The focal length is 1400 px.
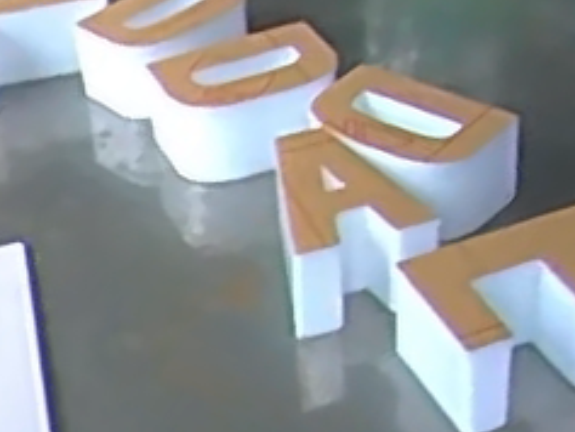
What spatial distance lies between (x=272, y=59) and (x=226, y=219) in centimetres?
8.1

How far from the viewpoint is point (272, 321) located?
0.58 m

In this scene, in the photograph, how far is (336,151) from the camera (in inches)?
23.34

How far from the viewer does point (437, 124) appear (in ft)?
2.02

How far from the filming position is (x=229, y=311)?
0.59 metres

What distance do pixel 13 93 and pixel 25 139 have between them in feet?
0.08

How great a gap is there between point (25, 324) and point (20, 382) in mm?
36

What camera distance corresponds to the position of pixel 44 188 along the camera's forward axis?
70.5 cm

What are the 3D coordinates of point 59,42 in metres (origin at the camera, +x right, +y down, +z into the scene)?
(-0.117, -0.089, 0.713)

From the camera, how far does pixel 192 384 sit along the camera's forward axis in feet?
1.83

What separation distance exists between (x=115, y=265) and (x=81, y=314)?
0.146 ft

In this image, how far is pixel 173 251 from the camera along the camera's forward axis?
649mm

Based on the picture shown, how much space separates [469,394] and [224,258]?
0.17 m

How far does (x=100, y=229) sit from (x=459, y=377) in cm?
22.5

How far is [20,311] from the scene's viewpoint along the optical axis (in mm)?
578

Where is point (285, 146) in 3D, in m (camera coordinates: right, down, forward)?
(-0.001, -0.029, 0.598)

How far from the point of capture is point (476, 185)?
602 millimetres

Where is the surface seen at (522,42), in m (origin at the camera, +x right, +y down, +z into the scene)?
(0.132, -0.098, 0.811)
